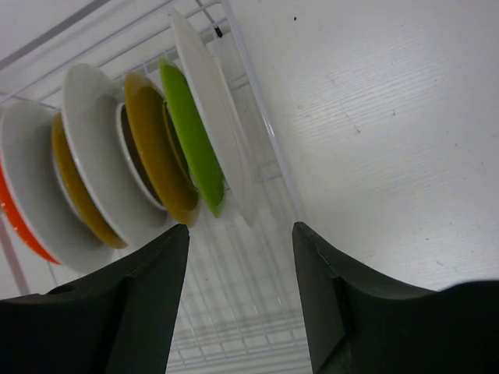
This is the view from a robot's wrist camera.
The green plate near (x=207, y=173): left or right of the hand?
Left
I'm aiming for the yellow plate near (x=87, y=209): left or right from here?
Left
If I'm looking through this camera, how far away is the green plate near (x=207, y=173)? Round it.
Roughly 23 centimetres
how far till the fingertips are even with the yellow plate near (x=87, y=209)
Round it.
Roughly 6 centimetres
